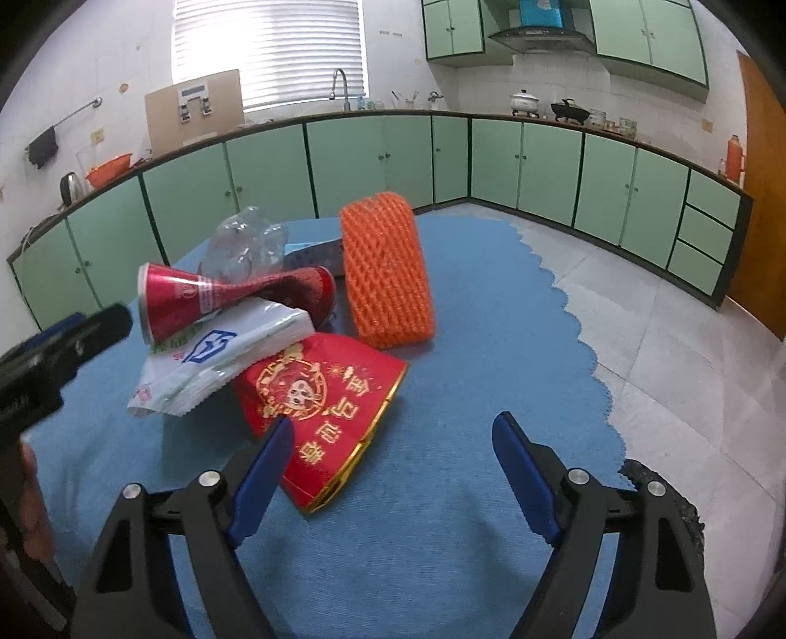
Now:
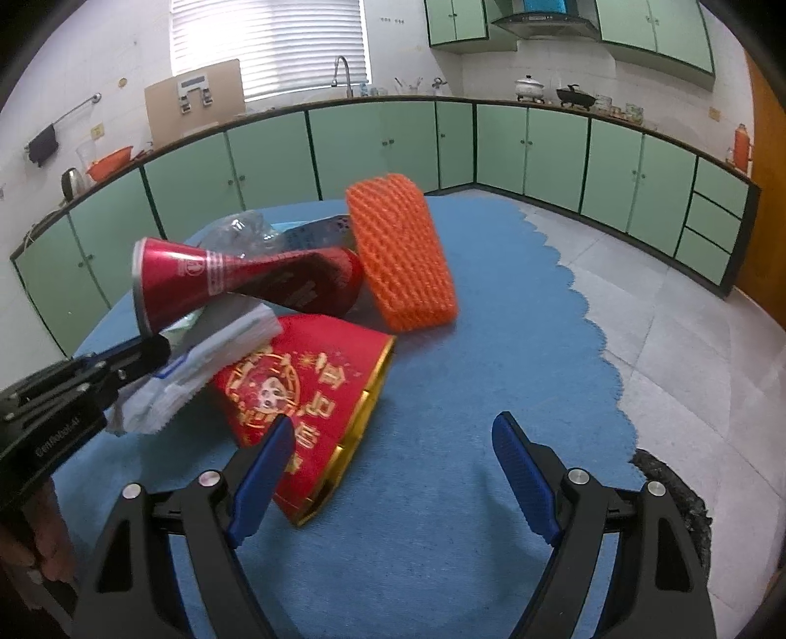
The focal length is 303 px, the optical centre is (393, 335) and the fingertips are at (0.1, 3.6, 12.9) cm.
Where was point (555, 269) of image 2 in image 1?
[549, 290]
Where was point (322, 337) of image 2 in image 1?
[337, 353]
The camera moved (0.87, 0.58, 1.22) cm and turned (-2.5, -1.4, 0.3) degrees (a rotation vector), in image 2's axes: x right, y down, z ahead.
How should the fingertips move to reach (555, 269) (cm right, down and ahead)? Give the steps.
Same point in image 1: (549, 290)
Lens distortion: too large to triangulate
Depth by eye ≈ 23.8 cm
Right of the camera ≈ 14.5 cm
Down from the camera ≈ -5.9 cm
From the fingertips = (right, down, depth) - fingertips = (14.5, -5.9, 23.8) - (0.1, 3.6, 12.9) = (14.4, -9.5, 10.9) cm
If I closed now, would that point be between the fingertips? no
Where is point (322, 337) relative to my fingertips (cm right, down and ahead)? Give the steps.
Same point in image 1: (337, 353)
Lens distortion: small
Without the rotation = (337, 353) rotated by (2.5, 1.4, -0.3) degrees = (345, 340)
Shift in x = 345 - 322 = 23 px
Pixels from centre = 345 - 393 = -48 px
Depth = (focal length × move right - pixels from centre × move ahead) / shift = (303 × 0.87 - (-48) × 1.22) / 23 = (263.61 - (-58.56)) / 23 = 322.17 / 23 = 14.0 cm
Right of the camera = (x - centre x) × depth / focal length = (322 - 393) × 14.0 / 303 = -3.3 cm
Down from the camera = (y - centre y) × depth / focal length = (337 - 335) × 14.0 / 303 = 0.1 cm
From the fingertips = (right, down, depth) - fingertips = (-3.3, 0.1, 14.0) - (0.1, 3.6, 12.9) = (-3.4, -3.5, 1.1) cm
If I closed now, would that point be between the fingertips? no
